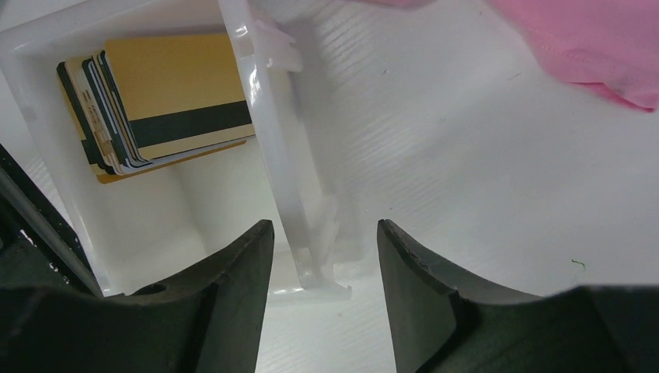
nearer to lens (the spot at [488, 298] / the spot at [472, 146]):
The spot at [488, 298].
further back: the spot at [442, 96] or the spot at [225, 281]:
The spot at [442, 96].
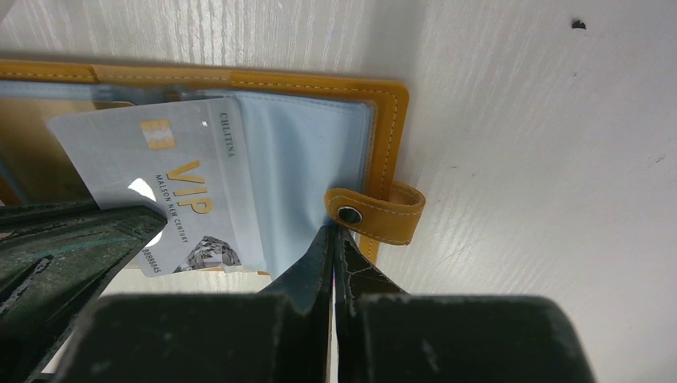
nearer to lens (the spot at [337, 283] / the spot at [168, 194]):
The spot at [337, 283].
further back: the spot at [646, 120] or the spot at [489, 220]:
The spot at [489, 220].
